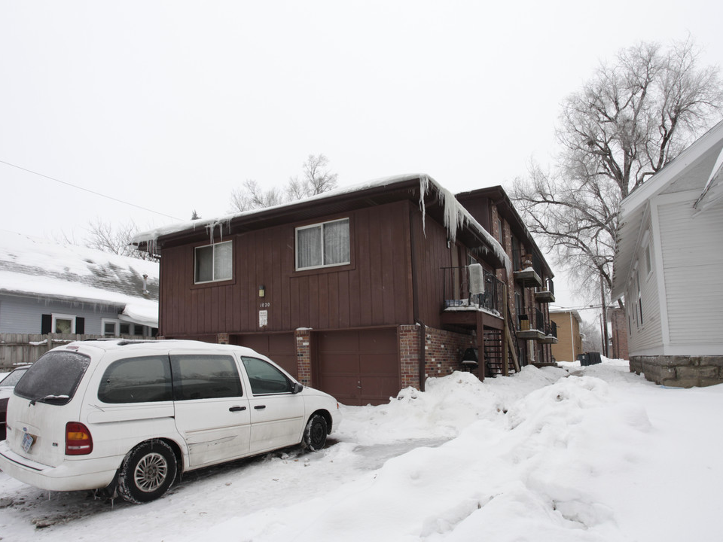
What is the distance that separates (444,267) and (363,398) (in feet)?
12.5

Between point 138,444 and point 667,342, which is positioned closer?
point 138,444

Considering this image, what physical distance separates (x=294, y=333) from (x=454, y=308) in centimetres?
388

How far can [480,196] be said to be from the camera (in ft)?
58.5

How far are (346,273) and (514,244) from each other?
44.1ft

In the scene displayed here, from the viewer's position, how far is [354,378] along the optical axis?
11.2 meters

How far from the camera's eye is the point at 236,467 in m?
6.30

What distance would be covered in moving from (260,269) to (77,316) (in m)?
12.3

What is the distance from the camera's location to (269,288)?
12419mm

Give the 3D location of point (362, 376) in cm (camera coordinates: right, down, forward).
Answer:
(2, 235, 1109)

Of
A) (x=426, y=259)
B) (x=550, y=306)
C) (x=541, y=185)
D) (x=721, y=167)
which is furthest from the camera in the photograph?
(x=550, y=306)

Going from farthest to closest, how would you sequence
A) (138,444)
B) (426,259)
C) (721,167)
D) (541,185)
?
(541,185), (426,259), (721,167), (138,444)

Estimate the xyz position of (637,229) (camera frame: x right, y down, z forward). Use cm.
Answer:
(706, -105, 1276)

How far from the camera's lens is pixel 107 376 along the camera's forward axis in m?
4.94

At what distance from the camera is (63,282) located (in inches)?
818

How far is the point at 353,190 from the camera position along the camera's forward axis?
10428 millimetres

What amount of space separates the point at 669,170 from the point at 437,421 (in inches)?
267

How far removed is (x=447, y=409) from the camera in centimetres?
912

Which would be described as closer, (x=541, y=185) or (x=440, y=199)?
(x=440, y=199)

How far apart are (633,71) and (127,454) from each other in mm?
32346

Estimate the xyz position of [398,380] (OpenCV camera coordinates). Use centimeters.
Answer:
(79, 231, 1048)

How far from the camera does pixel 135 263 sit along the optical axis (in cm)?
2861

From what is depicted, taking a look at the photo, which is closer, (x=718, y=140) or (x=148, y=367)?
(x=148, y=367)
